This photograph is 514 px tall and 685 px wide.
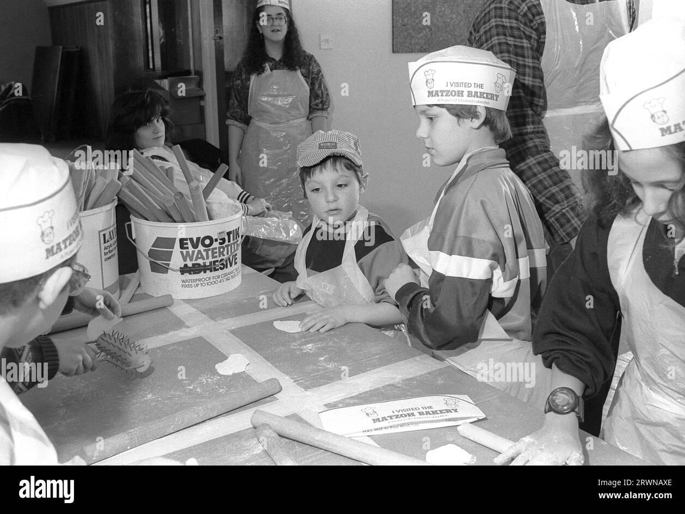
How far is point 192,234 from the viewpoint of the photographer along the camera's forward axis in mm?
1504

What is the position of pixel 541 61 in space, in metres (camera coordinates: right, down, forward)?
(0.63, -0.62, 2.06)

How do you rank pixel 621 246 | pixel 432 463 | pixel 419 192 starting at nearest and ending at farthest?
pixel 432 463, pixel 621 246, pixel 419 192

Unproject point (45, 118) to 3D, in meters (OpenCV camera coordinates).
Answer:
(-1.07, -0.50, 2.35)

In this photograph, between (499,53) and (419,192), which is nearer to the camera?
(499,53)

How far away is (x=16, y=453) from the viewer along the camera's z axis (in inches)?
29.2

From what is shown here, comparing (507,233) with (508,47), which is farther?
(508,47)

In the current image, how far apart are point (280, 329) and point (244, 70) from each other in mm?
2273

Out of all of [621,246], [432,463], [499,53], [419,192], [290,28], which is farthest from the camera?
[419,192]

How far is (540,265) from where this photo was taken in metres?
1.44

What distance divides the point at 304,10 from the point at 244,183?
1.09 metres

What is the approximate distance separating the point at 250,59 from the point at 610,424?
2.71m

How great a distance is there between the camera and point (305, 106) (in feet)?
11.0

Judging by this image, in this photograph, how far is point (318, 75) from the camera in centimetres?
336

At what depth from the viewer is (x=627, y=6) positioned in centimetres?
225

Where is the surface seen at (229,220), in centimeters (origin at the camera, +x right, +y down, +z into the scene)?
(-27, -9, 155)

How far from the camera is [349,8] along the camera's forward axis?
3.72 metres

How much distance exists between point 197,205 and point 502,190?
2.33ft

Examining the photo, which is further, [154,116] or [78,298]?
[154,116]

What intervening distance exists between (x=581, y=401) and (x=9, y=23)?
210 centimetres

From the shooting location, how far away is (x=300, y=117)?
338cm

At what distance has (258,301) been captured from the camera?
1537 millimetres
